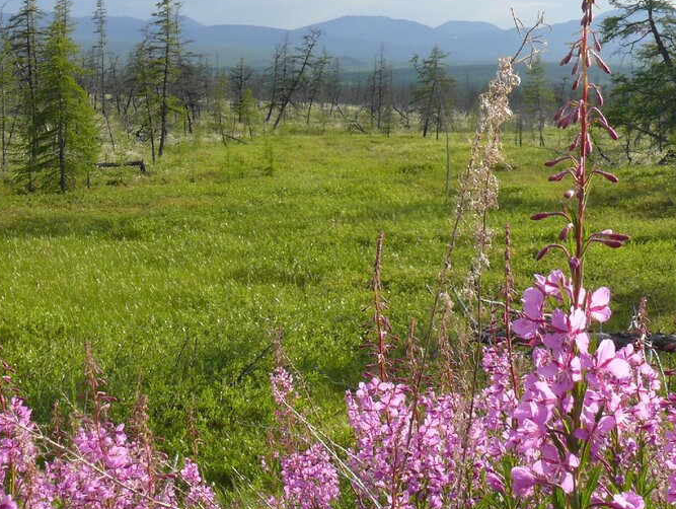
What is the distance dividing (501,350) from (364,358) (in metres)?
7.55

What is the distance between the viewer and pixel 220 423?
29.2 feet

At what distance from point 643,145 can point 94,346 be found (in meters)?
52.3

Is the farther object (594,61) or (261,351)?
(261,351)

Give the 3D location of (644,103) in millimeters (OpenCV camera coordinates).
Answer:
(13821, -6798, 29237)

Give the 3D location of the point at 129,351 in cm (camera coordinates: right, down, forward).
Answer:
(-332, 152, 1105)

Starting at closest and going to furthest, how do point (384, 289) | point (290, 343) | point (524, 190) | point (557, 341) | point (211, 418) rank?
point (557, 341)
point (211, 418)
point (290, 343)
point (384, 289)
point (524, 190)

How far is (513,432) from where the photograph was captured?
6.84ft

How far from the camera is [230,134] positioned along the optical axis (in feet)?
186

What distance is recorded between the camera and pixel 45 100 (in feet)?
98.8

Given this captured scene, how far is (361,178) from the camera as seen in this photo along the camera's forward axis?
1264 inches

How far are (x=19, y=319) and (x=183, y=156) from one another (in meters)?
32.9

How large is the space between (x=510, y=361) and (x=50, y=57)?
32.9 meters

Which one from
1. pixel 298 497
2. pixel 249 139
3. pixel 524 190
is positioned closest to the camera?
pixel 298 497

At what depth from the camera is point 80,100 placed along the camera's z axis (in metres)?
30.9

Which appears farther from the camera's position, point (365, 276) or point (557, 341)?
point (365, 276)

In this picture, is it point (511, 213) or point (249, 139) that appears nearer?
point (511, 213)

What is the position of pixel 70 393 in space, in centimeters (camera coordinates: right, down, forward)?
(-353, 182, 923)

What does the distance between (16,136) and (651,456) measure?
5829cm

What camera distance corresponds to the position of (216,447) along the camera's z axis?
8192mm

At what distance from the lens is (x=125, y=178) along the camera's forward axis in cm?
3558

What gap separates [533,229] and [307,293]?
910cm

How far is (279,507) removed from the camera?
3895 millimetres
